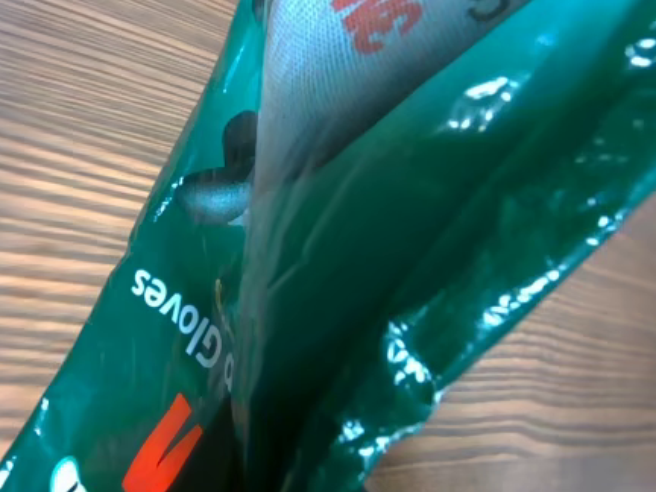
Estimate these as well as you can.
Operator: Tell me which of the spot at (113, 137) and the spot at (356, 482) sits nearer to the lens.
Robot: The spot at (356, 482).
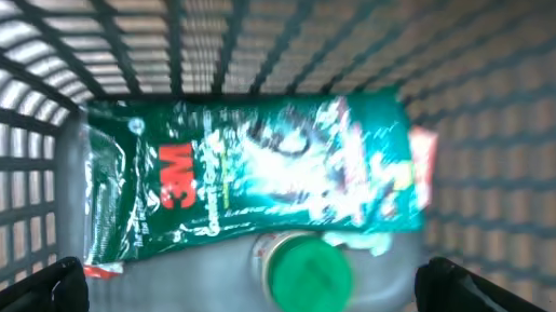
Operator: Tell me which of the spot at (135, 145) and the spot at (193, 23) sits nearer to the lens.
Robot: The spot at (193, 23).
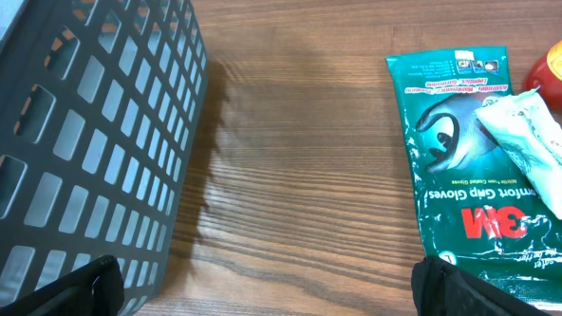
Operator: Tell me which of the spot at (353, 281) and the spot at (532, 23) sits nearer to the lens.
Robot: The spot at (353, 281).
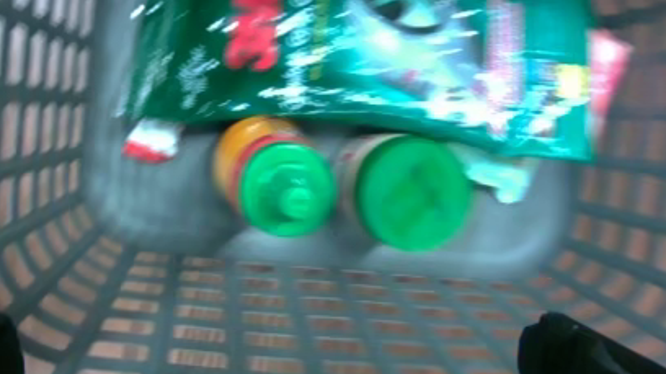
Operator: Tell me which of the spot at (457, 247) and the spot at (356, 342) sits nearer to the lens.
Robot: The spot at (356, 342).
